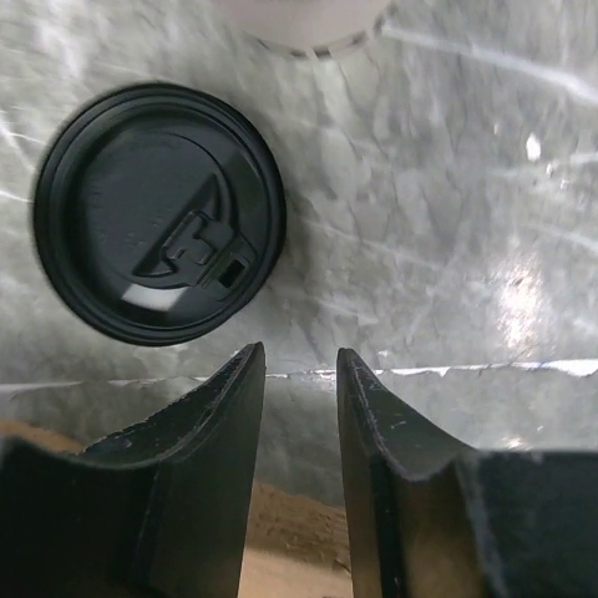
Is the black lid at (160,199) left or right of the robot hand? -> left
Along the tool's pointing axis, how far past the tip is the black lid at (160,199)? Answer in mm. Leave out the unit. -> 66
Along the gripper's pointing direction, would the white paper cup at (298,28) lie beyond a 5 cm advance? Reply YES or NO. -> YES
